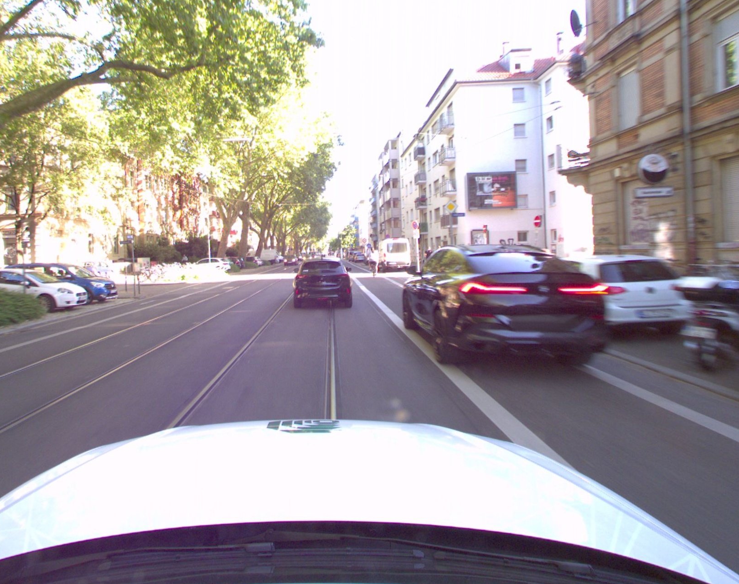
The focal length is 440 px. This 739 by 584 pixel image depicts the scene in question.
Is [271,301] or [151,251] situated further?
[151,251]

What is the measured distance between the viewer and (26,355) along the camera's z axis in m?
6.75

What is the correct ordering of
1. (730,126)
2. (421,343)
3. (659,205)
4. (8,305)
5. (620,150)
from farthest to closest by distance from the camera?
(620,150) → (659,205) → (730,126) → (8,305) → (421,343)

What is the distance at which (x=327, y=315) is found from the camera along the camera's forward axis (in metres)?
11.0

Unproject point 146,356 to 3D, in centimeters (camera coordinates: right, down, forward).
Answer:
(-354, 101, 659)

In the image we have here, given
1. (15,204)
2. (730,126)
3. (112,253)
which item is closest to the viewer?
(730,126)

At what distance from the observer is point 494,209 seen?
3553 centimetres

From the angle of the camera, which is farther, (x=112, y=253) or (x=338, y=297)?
(x=112, y=253)

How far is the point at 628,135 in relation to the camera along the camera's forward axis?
16.7 meters

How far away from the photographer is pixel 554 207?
113 feet

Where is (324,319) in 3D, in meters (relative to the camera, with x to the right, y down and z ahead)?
(-1.14, 0.62, 10.44)

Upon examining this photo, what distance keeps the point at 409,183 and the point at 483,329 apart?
52.4 meters

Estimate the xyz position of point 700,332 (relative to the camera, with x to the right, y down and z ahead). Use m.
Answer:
(3.99, 0.45, 6.30)

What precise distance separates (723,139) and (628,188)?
4.04m

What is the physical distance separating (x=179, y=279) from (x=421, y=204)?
27395 mm

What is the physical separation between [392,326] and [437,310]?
9.61 feet

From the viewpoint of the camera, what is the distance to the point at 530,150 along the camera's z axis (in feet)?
116

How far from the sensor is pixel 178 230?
2340 inches

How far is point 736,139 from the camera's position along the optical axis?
12905mm

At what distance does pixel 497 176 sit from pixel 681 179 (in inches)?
827

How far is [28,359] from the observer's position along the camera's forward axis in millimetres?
6441

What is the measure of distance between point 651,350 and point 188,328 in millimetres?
8321
